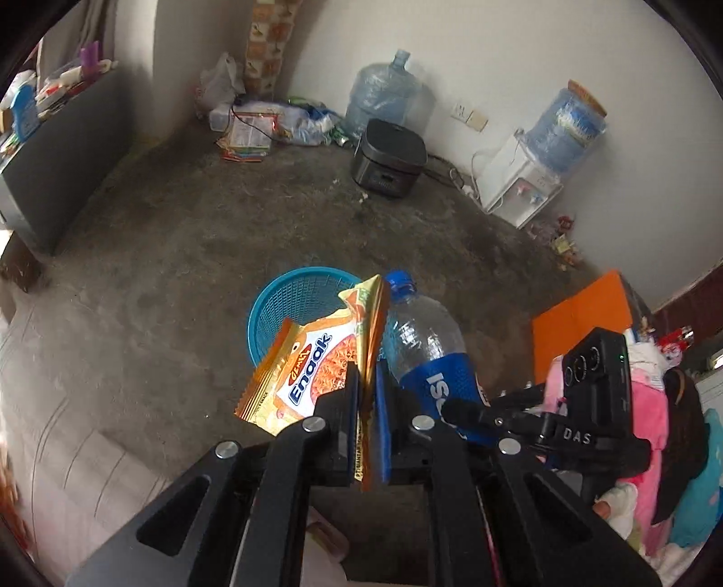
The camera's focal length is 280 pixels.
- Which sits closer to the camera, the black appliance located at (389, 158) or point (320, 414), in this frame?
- That's point (320, 414).
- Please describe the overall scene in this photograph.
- The view looks down into a room with a dark, worn floor and pale walls, where a black gripper reaches in from the bottom of the frame. An orange and yellow snack packet is at the gripper, with a blue-capped plastic bottle beside it and a blue basket just beyond. Along the far wall are a water dispenser, a large water jug, a black appliance and assorted clutter.
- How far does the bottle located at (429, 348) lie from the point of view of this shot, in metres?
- The bottle located at (429, 348) sits about 0.182 metres away.
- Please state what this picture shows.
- The picture shows a black gripper at an orange and yellow packet, above the dark floor of a cluttered room.
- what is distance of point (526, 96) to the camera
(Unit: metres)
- Roughly 0.853 metres from the viewpoint.
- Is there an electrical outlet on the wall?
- Yes, there is.
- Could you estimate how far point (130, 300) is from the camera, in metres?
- About 0.542 metres.
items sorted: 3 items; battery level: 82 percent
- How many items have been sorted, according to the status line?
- According to the status line, 3 items have been sorted.
